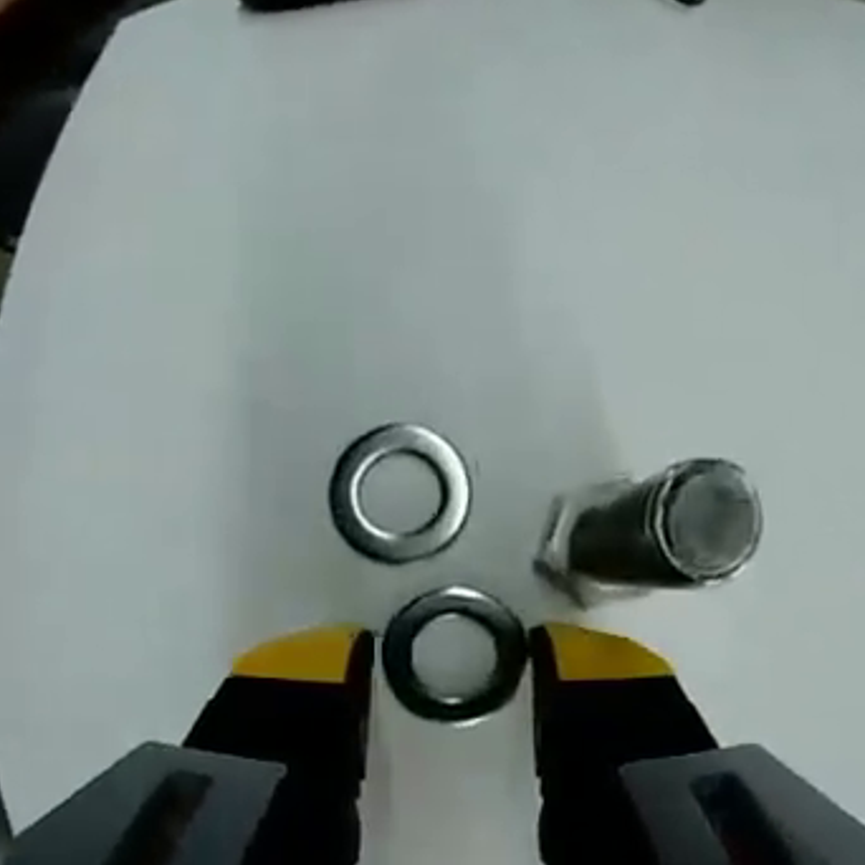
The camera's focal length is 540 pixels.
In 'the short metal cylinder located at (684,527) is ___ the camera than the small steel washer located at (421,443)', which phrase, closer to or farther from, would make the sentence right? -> Closer to.
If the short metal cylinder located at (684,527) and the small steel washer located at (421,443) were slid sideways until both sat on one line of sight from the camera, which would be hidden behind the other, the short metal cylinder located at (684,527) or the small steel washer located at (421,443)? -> The small steel washer.
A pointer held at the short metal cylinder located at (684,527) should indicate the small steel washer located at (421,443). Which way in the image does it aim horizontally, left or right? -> Left.
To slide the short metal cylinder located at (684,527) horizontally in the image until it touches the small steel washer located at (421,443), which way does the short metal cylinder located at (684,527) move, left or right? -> Left.
